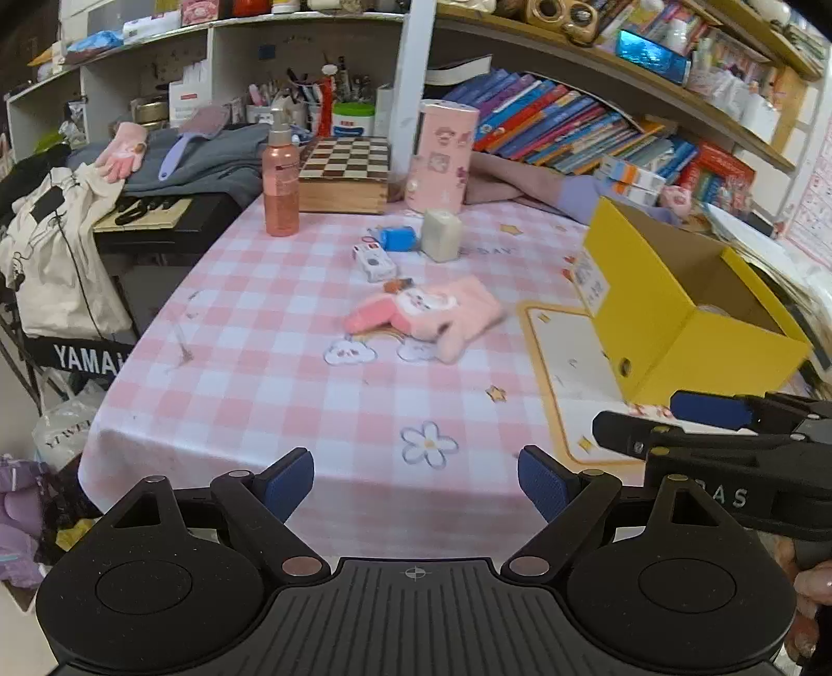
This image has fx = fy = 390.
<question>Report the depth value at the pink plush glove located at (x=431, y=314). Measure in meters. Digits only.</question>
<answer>0.343</answer>
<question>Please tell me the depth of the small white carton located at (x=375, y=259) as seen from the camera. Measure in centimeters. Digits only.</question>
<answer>40.5</answer>
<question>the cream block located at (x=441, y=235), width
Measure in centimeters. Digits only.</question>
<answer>5.0</answer>
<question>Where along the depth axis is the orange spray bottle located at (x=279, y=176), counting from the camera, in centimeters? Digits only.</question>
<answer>39.0</answer>
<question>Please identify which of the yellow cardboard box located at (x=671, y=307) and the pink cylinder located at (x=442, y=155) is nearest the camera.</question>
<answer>yellow cardboard box</answer>
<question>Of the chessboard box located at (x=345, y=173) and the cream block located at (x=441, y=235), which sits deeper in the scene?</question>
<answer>chessboard box</answer>
